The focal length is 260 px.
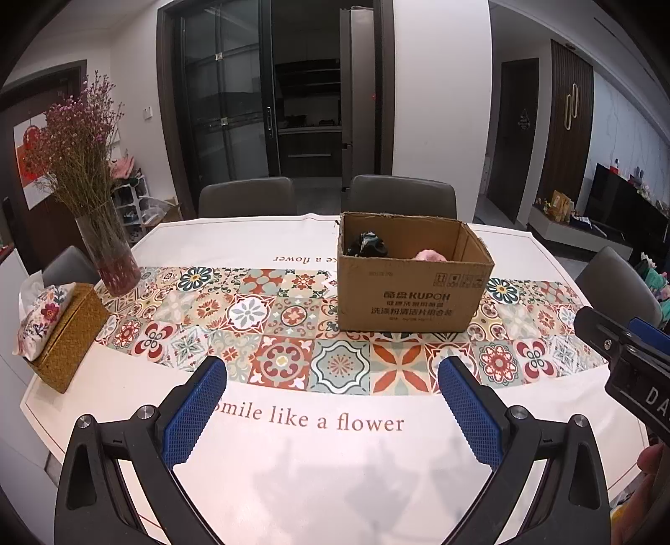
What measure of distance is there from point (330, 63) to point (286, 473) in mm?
3823

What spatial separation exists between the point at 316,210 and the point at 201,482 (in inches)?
101.38

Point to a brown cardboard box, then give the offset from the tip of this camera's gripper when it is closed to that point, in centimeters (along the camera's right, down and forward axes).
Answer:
(415, 294), offset (12.4, -2.2, 24.0)

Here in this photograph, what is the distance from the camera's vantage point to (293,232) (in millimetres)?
735

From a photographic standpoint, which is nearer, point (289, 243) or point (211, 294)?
point (211, 294)

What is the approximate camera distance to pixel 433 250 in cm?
48.2

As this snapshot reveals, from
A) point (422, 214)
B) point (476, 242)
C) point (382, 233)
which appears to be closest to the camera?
point (476, 242)

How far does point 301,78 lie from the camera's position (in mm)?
2694

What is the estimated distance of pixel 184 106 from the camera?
130.3 cm

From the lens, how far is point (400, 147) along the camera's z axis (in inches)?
52.77

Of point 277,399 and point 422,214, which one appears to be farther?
point 422,214

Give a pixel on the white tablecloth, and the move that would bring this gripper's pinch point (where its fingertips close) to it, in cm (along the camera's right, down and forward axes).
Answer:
(314, 461), offset (-2.2, 18.9, 14.1)

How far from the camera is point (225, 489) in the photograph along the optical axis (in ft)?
0.762

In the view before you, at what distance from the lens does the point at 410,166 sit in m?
1.405

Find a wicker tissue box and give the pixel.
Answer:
[67, 331]

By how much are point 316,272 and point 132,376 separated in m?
0.451

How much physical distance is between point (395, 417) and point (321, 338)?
0.181m

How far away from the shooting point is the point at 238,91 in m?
1.267

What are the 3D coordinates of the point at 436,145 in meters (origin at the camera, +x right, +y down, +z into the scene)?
(0.626, -0.836, 1.291)

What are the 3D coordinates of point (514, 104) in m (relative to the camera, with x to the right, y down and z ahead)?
(2.342, -2.318, 2.048)
